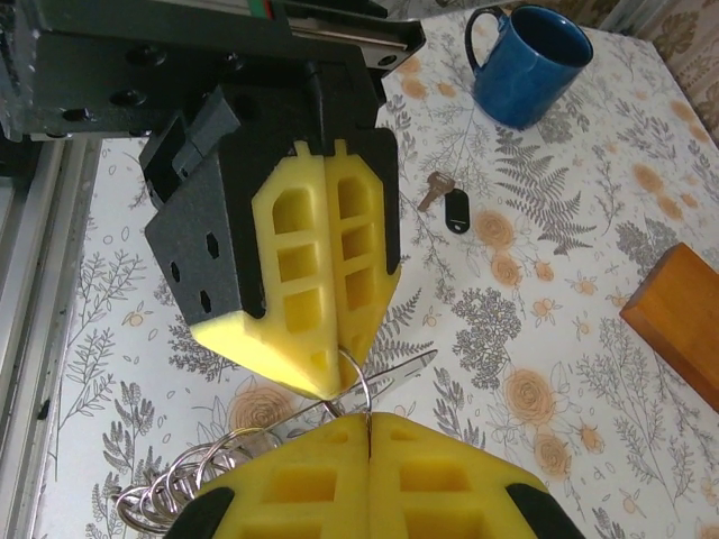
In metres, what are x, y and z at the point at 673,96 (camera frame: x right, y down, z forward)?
(0.431, -0.240, 0.602)

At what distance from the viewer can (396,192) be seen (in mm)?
119

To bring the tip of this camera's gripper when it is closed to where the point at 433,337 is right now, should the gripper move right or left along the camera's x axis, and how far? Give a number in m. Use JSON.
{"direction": "right", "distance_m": 0.051}

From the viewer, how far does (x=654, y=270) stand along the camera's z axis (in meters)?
0.42

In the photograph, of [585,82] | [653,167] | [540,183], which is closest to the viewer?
[540,183]

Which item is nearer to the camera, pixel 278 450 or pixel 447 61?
pixel 278 450

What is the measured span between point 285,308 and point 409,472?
0.04 metres

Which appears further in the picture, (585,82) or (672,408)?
(585,82)

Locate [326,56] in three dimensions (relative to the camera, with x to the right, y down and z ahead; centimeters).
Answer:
(-0.9, -5.0, 10.3)

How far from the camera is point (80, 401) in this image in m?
0.25

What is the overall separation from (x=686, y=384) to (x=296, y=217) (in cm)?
41.3

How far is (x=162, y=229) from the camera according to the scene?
11.4 cm

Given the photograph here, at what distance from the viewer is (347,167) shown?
0.348 feet

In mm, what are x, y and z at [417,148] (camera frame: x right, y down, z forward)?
(52, -114, 414)

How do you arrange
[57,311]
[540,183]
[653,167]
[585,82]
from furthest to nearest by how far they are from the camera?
1. [585,82]
2. [653,167]
3. [540,183]
4. [57,311]

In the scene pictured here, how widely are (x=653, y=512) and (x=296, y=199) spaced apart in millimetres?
359

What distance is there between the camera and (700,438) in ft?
1.15

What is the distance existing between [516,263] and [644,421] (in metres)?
0.16

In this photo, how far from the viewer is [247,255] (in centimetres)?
9.1

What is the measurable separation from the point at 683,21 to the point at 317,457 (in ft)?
2.73

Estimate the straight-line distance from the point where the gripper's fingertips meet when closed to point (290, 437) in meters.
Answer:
0.19

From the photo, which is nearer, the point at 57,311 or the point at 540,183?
the point at 57,311

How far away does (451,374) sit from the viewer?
317mm

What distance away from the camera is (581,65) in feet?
1.33

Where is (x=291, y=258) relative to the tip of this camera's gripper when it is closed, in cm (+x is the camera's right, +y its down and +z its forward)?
(-1.8, -3.8, 0.9)

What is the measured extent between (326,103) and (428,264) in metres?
0.27

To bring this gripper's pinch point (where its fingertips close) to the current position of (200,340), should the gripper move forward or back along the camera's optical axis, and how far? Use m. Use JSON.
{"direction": "forward", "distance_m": 0.021}
